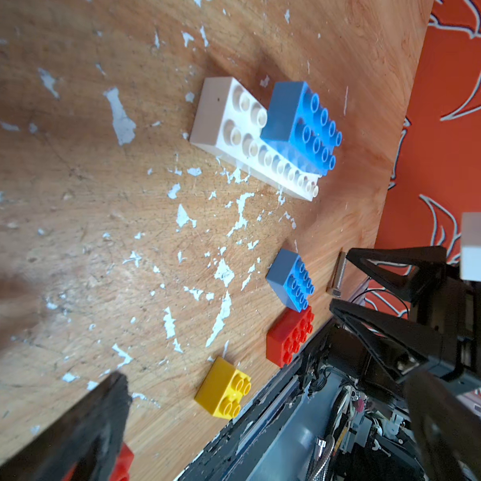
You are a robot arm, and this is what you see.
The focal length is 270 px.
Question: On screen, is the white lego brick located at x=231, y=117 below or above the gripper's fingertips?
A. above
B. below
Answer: A

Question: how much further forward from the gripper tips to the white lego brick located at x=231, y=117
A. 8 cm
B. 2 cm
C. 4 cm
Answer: A

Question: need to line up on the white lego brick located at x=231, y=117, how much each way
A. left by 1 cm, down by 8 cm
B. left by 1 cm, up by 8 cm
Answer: B

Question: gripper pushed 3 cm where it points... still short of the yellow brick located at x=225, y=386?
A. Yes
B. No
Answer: A

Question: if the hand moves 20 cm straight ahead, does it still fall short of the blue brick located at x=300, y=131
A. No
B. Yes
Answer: A

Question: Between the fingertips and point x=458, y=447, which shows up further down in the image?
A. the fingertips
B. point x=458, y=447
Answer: B

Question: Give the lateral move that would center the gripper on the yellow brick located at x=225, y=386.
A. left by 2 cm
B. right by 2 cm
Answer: A

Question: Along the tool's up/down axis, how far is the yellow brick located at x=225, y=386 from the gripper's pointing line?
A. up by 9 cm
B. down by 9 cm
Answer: B

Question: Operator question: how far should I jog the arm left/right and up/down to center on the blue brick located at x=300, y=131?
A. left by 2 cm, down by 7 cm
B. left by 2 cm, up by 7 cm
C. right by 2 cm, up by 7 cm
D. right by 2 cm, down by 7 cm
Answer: C

